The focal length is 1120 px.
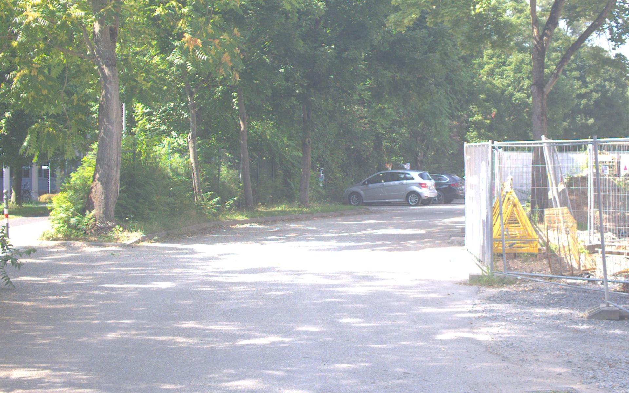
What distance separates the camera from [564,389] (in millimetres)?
8604

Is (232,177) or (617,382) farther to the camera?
(232,177)

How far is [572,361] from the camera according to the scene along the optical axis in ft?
32.8

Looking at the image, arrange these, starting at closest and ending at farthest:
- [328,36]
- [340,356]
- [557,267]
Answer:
[340,356] → [557,267] → [328,36]

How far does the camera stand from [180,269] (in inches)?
700

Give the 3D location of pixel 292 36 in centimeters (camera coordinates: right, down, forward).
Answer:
(-50, -384, 2771)

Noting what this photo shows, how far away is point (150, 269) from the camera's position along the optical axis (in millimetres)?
17713

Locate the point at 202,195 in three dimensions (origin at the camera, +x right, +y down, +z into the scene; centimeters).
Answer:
(-276, 6, 2823)

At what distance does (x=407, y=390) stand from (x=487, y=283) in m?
7.30

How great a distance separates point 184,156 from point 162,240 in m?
8.69

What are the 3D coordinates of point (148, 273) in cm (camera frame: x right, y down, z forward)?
(-250, 123, 1714)

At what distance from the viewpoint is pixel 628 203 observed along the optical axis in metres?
28.3

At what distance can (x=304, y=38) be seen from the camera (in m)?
27.8

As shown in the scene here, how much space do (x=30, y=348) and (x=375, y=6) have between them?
27485 mm

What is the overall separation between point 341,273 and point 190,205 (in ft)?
37.2

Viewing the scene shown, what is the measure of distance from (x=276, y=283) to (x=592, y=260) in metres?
5.58

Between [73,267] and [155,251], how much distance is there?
3.19m

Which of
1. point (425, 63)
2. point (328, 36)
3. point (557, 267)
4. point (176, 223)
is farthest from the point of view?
point (425, 63)

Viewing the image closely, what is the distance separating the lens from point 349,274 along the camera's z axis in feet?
56.7

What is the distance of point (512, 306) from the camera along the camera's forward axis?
13473 mm

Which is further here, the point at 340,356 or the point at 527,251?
the point at 527,251

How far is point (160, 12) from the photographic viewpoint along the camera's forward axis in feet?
87.0
